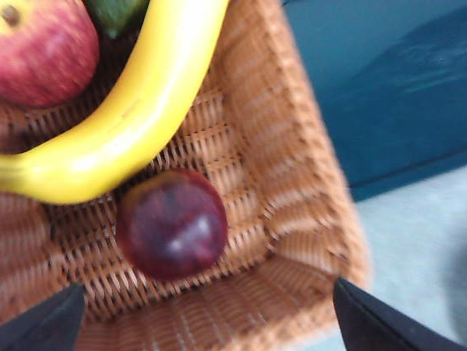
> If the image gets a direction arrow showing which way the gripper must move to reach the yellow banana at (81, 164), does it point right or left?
left
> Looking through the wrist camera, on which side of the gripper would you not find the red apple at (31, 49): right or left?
right
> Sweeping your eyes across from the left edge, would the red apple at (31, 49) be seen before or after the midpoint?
before
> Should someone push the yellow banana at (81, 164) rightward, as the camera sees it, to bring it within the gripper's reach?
yes
